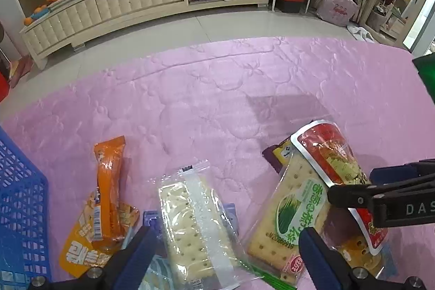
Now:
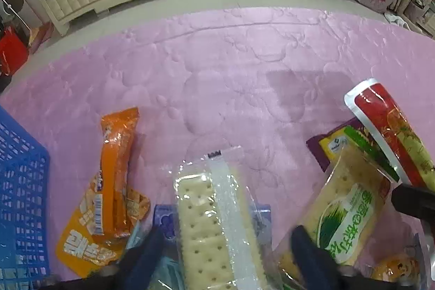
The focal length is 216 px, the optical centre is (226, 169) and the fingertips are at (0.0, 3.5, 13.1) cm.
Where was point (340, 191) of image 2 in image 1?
[292, 187]
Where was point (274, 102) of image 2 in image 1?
[234, 124]
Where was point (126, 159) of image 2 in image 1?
[117, 178]
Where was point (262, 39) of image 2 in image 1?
[222, 71]
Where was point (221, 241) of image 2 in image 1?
[197, 230]
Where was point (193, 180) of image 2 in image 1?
[172, 188]
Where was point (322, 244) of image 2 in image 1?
[282, 230]
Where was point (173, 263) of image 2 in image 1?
[161, 258]
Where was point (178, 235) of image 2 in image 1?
[163, 232]
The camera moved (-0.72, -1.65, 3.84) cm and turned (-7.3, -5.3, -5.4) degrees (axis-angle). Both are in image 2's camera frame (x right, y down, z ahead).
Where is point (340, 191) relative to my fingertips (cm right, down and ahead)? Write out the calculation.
In image 1: (292, 187)
Lens distortion: too large to triangulate
Depth ≈ 13.4 cm
Right of the camera ≈ 7.9 cm
Down from the camera ≈ 1.5 cm
From the fingertips = (right, down, depth) − fingertips = (7.9, 1.5, 13.4) − (0.0, 3.5, 13.1) = (7.9, -2.0, 0.3) cm
Is that point where the fingertips would close? no
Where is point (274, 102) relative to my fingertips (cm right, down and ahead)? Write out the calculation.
In image 1: (234, 124)
Lens distortion: too large to triangulate
Depth ≈ 17.9 cm
Right of the camera ≈ 4.2 cm
Down from the camera ≈ -5.8 cm
From the fingertips = (right, down, depth) − fingertips = (4.2, -5.8, 17.9) − (0.0, 3.5, 13.1) = (4.2, -9.3, 4.8) cm
Is that point where the fingertips would close? no
